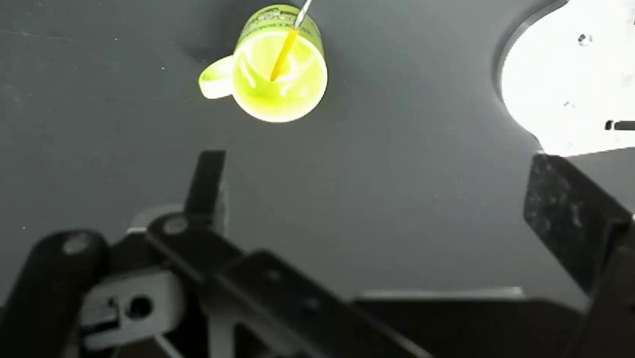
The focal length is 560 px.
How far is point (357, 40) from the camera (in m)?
0.576
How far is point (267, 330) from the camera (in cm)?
8.3
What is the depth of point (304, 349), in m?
0.077
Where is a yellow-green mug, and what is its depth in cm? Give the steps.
Location: (275, 101)
Opposite edges: (238, 39), (315, 106)
Span in pixels = sqrt((315 - 238)^2 + (106 - 39)^2) = 102 px
True span: about 9.0 cm
Distance = focal length * true span / span in pixels = 560 * 9.0 / 102 = 49.4 cm
